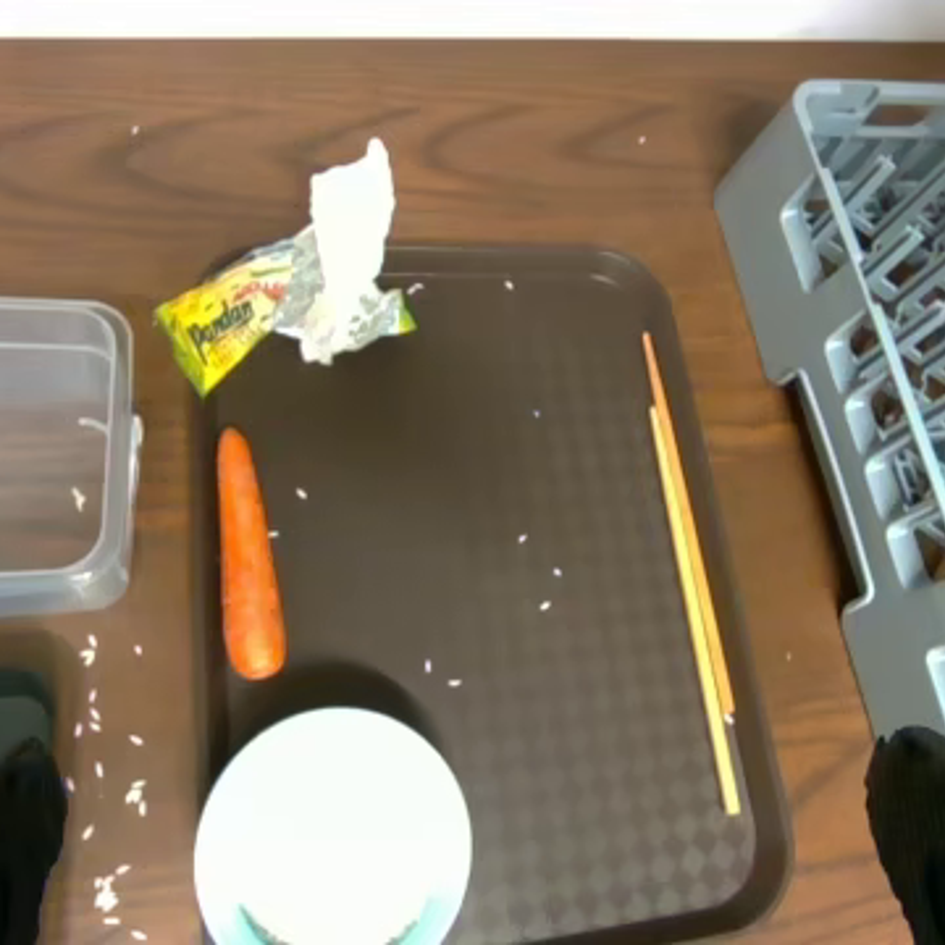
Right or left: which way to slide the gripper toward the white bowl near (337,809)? left
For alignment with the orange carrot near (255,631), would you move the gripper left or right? left
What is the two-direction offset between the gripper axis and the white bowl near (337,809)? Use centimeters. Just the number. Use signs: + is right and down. [-6.2, 24.9]
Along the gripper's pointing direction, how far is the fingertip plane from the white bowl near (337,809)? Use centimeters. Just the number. 22.1
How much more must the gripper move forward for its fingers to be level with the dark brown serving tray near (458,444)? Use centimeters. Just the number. 38.8
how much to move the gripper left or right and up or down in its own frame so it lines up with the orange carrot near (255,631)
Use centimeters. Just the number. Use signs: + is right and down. [-10.3, 17.9]
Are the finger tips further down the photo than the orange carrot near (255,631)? yes
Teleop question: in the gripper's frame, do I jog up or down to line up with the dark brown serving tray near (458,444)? down
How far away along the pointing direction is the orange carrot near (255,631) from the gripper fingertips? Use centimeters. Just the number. 26.7
